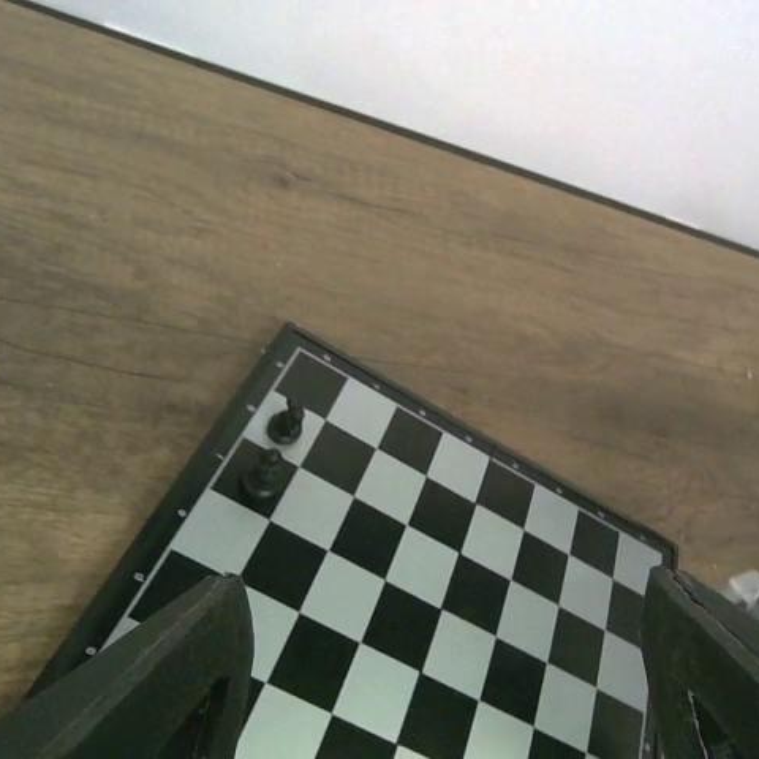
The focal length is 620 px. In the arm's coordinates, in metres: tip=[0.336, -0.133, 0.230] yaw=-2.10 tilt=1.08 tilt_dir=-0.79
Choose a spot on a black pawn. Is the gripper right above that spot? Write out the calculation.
Black pawn: pixel (285, 426)
Where the gripper would land: (226, 726)
Gap right in the picture ≈ 0.001 m
Gap up in the picture ≈ 0.131 m
Picture right, in the arm's axes = (cos(yaw), sin(yaw)) = (cos(-2.10), sin(-2.10)) = (-0.505, -0.863)
Picture up, in the arm's axes = (-sin(yaw), cos(yaw)) = (0.863, -0.505)
Move = gap right × picture right + gap up × picture up = 0.001 × (-0.505, -0.863) + 0.131 × (0.863, -0.505) = (0.113, -0.067) m
New position = tip + move = (0.336, -0.133) + (0.113, -0.067) = (0.449, -0.200) m
Distance to move = √(0.113² + (-0.067)²) = 0.131 m
Lined up (within 0.02 m)? 0.131 ≥ 0.02, so no
